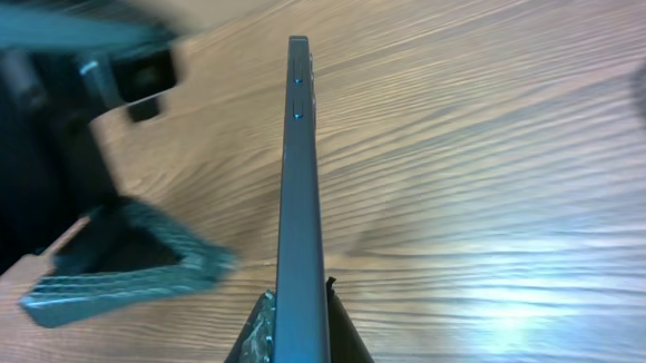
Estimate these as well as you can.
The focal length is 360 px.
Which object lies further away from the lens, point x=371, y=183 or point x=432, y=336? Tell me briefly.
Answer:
Point x=371, y=183 sits farther back.
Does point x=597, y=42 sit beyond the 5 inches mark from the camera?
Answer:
Yes
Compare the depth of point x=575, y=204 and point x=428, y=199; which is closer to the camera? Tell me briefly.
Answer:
Should be point x=575, y=204.
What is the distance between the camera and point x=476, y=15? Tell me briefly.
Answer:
Somewhere near 13.7 inches.
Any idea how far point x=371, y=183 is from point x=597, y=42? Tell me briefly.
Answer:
Around 8.1 inches.
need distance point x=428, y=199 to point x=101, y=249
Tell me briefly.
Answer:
It's about 8.7 inches.
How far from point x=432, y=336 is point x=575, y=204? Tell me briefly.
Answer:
About 5.0 inches apart.
